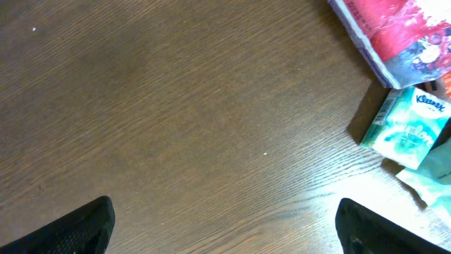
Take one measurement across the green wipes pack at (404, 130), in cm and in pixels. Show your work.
Actual size: about 7.4 cm
Edge pixels: (389, 158), (426, 92)
Size in pixels = sqrt((426 - 389)^2 + (158 - 92)^2) = 76 px
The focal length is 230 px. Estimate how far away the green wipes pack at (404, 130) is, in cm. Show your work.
Depth = focal length * actual size / size in pixels = 230 * 7.4 / 76 = 22.4 cm
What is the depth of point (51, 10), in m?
0.239
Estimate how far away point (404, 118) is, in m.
0.226
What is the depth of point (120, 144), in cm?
25.4
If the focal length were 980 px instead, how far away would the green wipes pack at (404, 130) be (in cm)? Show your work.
Depth = focal length * actual size / size in pixels = 980 * 7.4 / 76 = 95.4 cm
